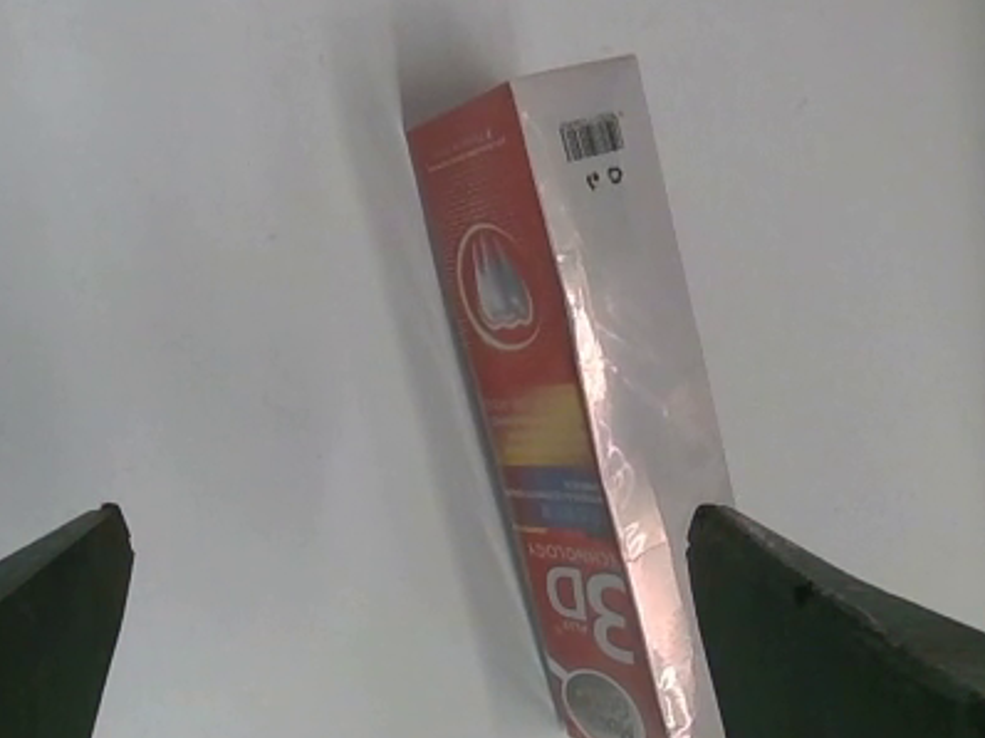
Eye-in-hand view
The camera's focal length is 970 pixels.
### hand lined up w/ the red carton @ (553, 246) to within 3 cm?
no

